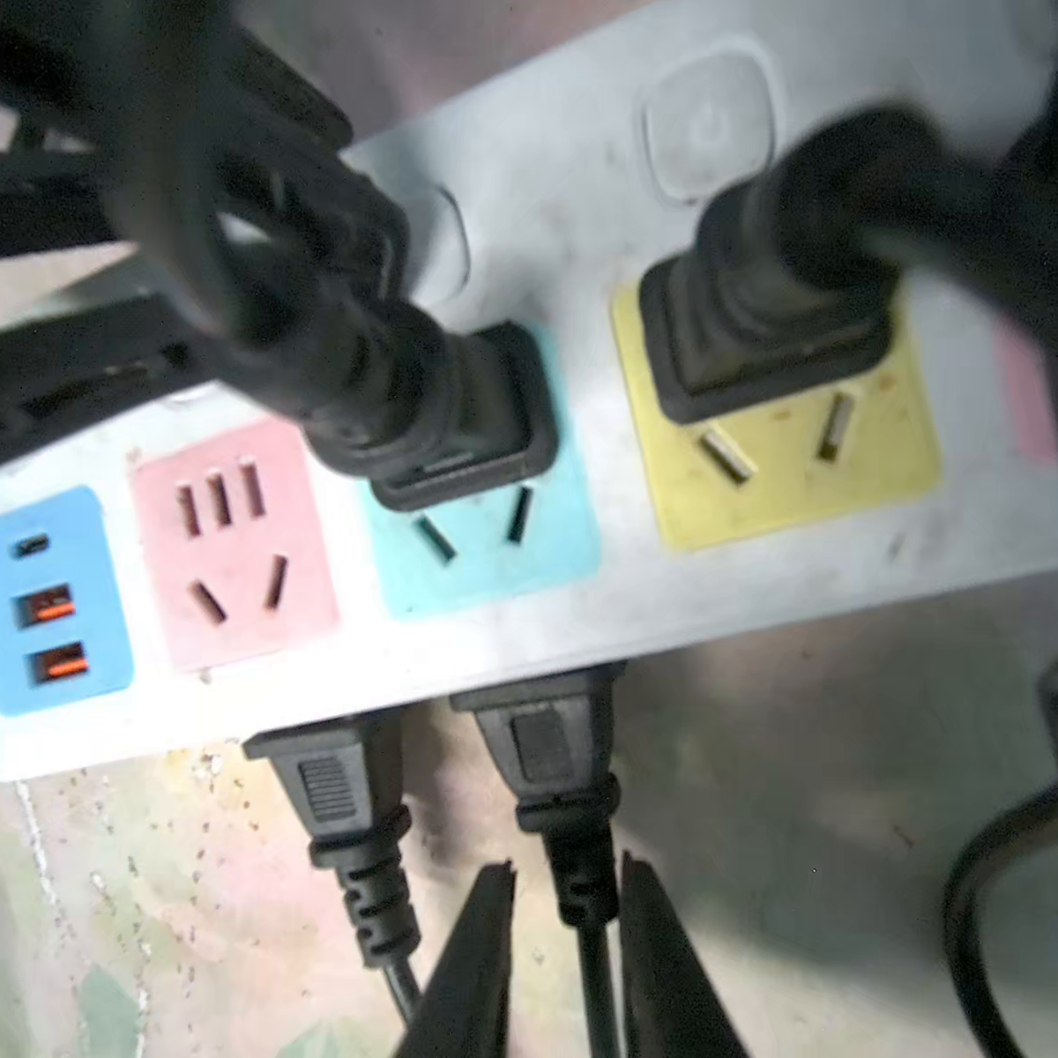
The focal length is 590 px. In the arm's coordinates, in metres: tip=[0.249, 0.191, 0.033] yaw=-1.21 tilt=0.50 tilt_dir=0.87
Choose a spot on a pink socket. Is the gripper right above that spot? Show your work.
Pink socket: at (229, 542)
Where the gripper would land: (549, 884)
Gap right in the image ≈ -0.052 m
Gap up in the image ≈ 0.050 m
Image right, in the arm's axes = (cos(yaw), sin(yaw)) = (cos(-1.21), sin(-1.21)) = (0.353, -0.936)
Image up, in the arm's axes = (-sin(yaw), cos(yaw)) = (0.936, 0.353)
Move = gap right * image right + gap up * image up = -0.052 * (0.353, -0.936) + 0.050 * (0.936, 0.353) = (0.028, 0.066) m
Target = tip + move = (0.249, 0.191) + (0.028, 0.066) = (0.277, 0.257) m
Length of the move = sqrt(0.028^2 + 0.066^2) = 0.072 m
Lined up (within 0.02 m)? 0.072 >= 0.02, so no
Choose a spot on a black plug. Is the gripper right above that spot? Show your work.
Black plug: at (541, 741)
Where the gripper would land: (549, 884)
Gap right in the image ≈ 0.000 m
Gap up in the image ≈ 0.022 m
Image right, in the arm's axes = (cos(yaw), sin(yaw)) = (cos(-1.21), sin(-1.21)) = (0.353, -0.936)
Image up, in the arm's axes = (-sin(yaw), cos(yaw)) = (0.936, 0.353)
Move = gap right * image right + gap up * image up = 0.000 * (0.353, -0.936) + 0.022 * (0.936, 0.353) = (0.021, 0.008) m
Target = tip + move = (0.249, 0.191) + (0.021, 0.008) = (0.270, 0.199) m
Length of the move = sqrt(0.021^2 + 0.008^2) = 0.022 m
Lined up (within 0.02 m)? 0.022 >= 0.02, so no
